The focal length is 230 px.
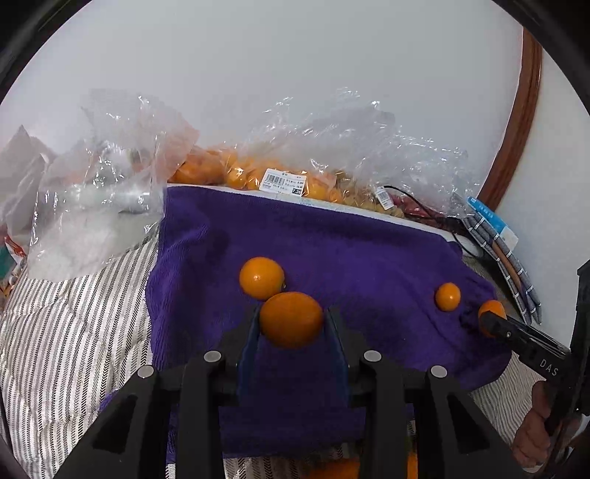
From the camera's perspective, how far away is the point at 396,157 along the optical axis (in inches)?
13.61

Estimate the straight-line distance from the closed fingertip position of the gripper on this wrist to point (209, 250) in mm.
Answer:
90

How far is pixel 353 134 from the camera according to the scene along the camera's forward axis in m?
0.336

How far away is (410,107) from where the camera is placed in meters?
0.330

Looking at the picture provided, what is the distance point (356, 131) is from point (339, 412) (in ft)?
1.275

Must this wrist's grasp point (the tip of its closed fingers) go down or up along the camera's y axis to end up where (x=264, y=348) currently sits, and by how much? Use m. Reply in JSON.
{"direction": "down", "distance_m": 0.031}

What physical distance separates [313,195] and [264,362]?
0.711ft

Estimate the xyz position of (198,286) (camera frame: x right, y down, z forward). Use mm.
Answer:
(-69, 23, 156)

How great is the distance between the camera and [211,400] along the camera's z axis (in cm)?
5.6

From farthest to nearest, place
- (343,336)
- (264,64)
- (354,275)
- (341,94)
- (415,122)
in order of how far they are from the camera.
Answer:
(415,122)
(341,94)
(264,64)
(354,275)
(343,336)

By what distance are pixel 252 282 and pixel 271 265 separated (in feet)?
0.063

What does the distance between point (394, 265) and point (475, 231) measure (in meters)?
0.245

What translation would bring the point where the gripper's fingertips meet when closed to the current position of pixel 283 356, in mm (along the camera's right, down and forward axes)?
(-7, 36, 17)

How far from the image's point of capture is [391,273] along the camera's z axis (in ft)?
0.789

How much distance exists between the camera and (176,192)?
0.172 metres

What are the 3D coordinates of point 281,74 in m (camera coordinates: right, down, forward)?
(-0.017, -0.279, 0.269)

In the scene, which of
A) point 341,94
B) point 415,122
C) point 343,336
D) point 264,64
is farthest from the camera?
point 415,122

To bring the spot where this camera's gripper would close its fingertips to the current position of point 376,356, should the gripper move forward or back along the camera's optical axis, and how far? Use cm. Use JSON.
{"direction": "back", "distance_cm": 5.6}

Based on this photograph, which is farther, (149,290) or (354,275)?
(354,275)

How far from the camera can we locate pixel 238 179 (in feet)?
0.945

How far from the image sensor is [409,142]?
33.3cm

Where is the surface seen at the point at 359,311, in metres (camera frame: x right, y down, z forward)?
(0.060, 0.051, 0.193)

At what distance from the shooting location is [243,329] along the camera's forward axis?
0.096 meters

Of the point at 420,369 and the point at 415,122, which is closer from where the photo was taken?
the point at 420,369

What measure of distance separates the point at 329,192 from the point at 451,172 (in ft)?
0.986

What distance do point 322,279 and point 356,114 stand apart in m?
0.301

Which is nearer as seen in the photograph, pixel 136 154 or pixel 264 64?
pixel 136 154
